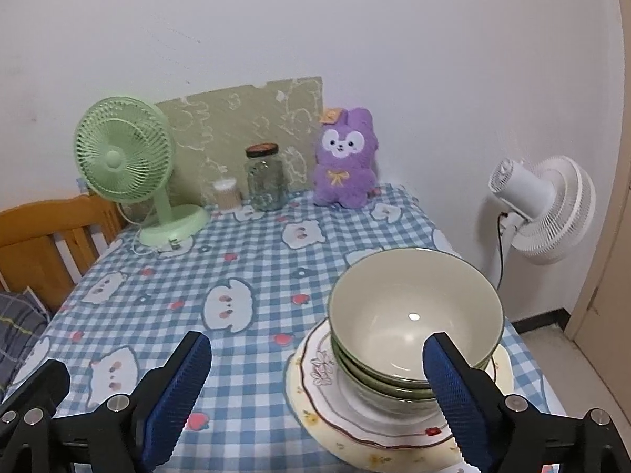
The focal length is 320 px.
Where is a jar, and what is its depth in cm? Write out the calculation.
Position in the image: (264, 168)
Edges: (262, 143), (269, 211)
Span in pixels = √((269 - 262)² + (211 - 143)²) = 68 px
Physical span ≈ 15.0 cm
Distance from the camera = focal length × physical span / span in pixels = 320 × 15.0 / 68 = 70.6 cm
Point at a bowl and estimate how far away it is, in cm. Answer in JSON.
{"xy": [401, 296], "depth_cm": 26.2}
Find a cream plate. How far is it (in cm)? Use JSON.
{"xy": [369, 438], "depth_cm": 20.9}
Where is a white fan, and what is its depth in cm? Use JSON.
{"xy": [550, 199], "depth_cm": 61.4}
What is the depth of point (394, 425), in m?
0.222
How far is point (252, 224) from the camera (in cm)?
66.0
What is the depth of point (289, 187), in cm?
77.9
